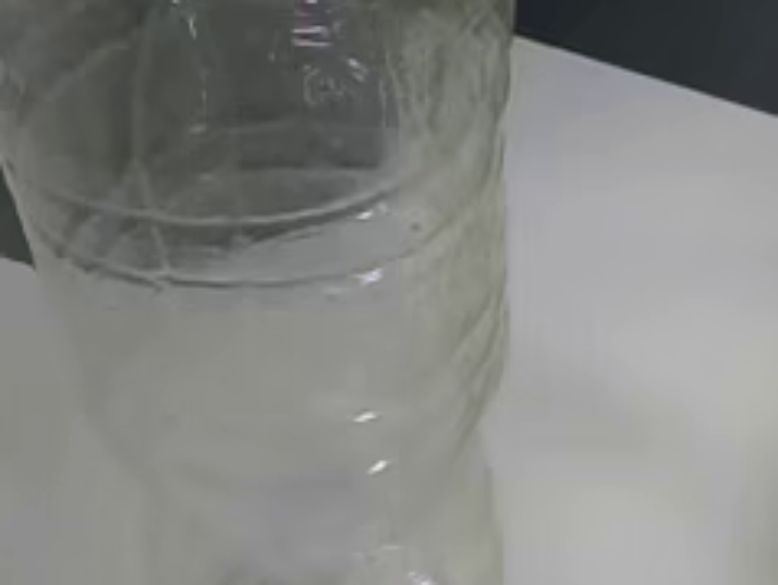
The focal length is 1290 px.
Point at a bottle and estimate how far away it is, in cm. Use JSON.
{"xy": [246, 86], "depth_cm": 13.4}
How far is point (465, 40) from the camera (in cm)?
14.3
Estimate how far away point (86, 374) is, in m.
0.174
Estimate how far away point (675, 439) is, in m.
0.295
